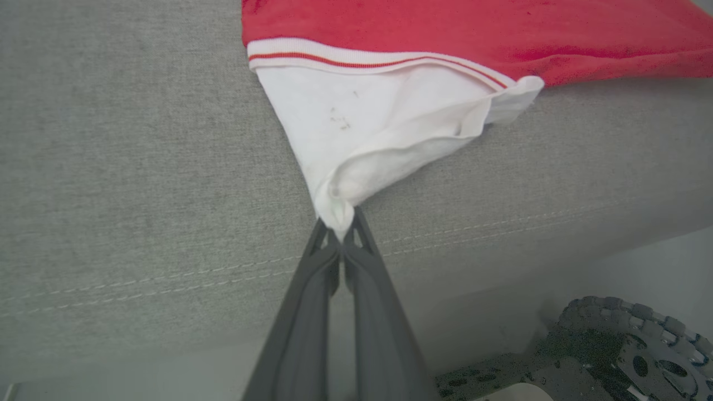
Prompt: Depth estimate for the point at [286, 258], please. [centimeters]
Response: Around 15.2 cm.

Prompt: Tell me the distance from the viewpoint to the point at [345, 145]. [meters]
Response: Looks like 0.140 m.

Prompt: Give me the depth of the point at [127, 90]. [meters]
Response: The point at [127, 90] sits about 0.144 m away.

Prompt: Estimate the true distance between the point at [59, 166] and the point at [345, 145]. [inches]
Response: It's about 5.7 in.

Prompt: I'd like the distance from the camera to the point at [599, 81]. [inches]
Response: Somewhere near 7.9 in.

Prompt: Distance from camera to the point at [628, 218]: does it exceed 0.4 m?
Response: nope

